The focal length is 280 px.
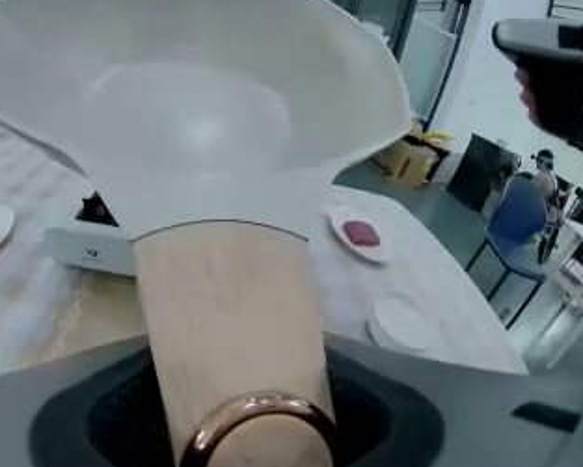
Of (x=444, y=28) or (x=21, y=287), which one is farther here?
(x=444, y=28)

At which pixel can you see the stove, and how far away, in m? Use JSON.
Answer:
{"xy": [94, 250], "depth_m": 0.309}

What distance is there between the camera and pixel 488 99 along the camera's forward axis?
146.06 inches

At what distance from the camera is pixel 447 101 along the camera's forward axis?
3.735m

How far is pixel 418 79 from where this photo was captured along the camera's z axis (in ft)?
12.282

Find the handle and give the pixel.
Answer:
[220,319]

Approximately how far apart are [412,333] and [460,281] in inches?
11.21

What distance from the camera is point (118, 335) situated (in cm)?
29.9

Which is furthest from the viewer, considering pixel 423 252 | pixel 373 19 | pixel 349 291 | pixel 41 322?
pixel 373 19

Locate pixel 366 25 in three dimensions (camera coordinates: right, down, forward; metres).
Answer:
(1.076, -2.626, 3.079)

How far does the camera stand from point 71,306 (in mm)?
297

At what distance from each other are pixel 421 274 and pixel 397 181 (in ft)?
10.008

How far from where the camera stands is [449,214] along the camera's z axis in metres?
3.137

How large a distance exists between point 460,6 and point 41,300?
5.400 metres

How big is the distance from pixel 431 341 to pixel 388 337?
0.072 m

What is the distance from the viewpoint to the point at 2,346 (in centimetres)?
21.6

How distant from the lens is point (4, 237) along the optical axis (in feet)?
1.008

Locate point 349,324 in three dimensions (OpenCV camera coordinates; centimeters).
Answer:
(8.9, 13.9, 43.3)

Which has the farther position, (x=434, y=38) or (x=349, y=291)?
(x=434, y=38)
